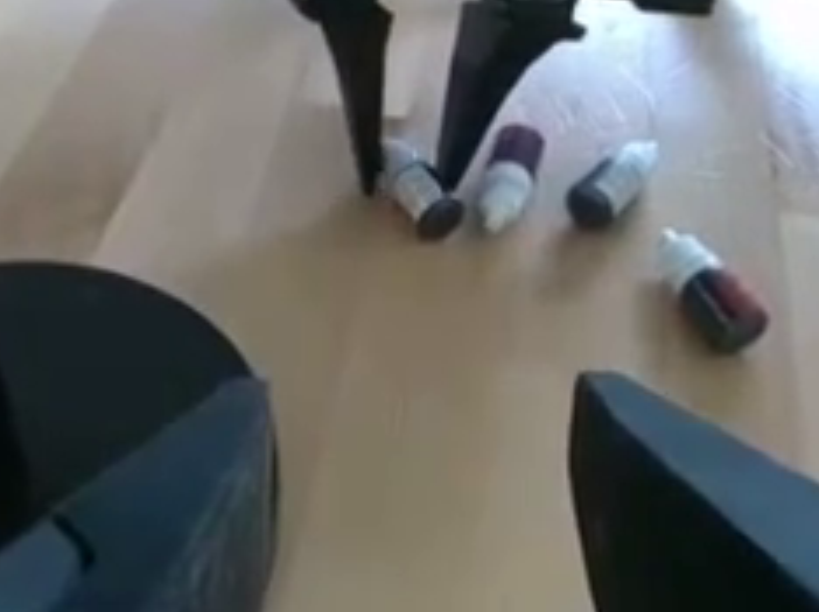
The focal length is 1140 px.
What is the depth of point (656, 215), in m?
0.42
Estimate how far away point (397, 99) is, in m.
0.47
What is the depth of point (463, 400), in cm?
35.4
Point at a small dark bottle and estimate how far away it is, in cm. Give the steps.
Location: (719, 306)
Edges: (658, 247), (752, 341)
Apparent size = √((752 - 658)² + (341 - 247)²) = 133 px
True size ≈ 4.5 cm
Distance = focal length × true size / apparent size = 1140 × 4.5 / 133 = 38.6 cm
